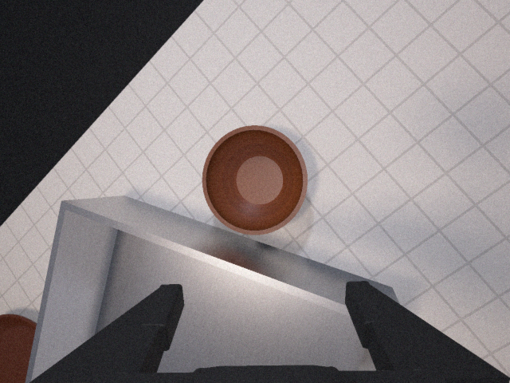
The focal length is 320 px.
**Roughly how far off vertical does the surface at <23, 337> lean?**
90 deg

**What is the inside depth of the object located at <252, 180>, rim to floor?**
2.4 centimeters

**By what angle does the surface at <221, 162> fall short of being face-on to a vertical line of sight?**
47 deg

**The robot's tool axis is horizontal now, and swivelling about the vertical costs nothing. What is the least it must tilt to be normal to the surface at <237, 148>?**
47 deg

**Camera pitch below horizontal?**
75 deg

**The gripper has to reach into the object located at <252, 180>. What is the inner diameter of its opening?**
8.9 centimeters

